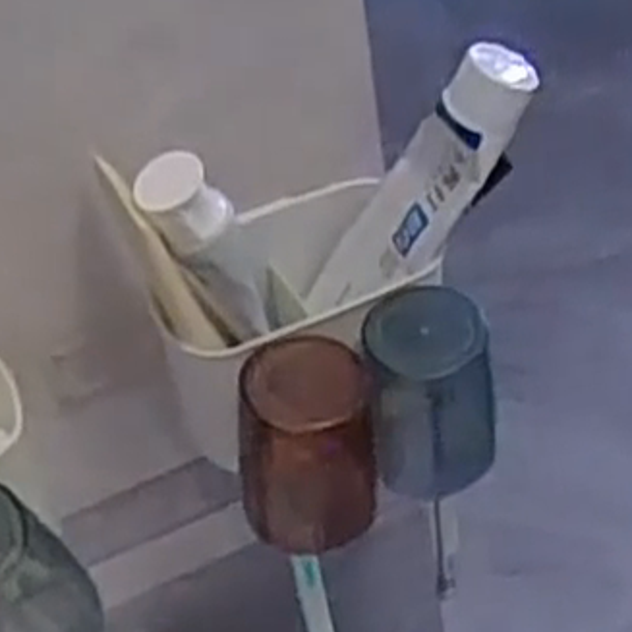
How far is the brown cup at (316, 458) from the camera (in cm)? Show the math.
Edge pixels: (298, 334), (317, 554)
Physical span ≈ 9.6 cm
Apparent span = √((317 − 298)² + (554 − 334)²) = 221 px
Focal length ≈ 1320 px
Depth = focal length × physical span / apparent span = 1320 × 9.6 / 221 = 57.3 cm
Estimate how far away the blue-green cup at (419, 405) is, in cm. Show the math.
Edge pixels: (418, 285), (446, 496)
Physical span ≈ 9.7 cm
Apparent span = √((446 − 418)² + (496 − 285)²) = 213 px
Depth = focal length × physical span / apparent span = 1320 × 9.7 / 213 = 60.1 cm
